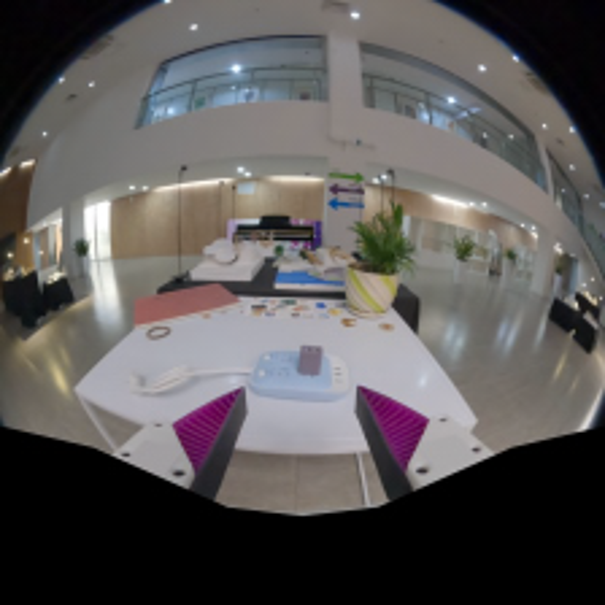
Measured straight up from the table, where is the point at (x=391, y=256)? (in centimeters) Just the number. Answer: 20.5
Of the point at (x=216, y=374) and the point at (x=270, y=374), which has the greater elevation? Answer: point at (x=270, y=374)
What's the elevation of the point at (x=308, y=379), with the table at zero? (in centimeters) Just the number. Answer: 3.0
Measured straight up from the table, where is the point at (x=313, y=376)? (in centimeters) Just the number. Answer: 3.0
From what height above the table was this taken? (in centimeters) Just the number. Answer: 29.3
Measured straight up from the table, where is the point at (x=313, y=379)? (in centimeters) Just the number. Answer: 3.0
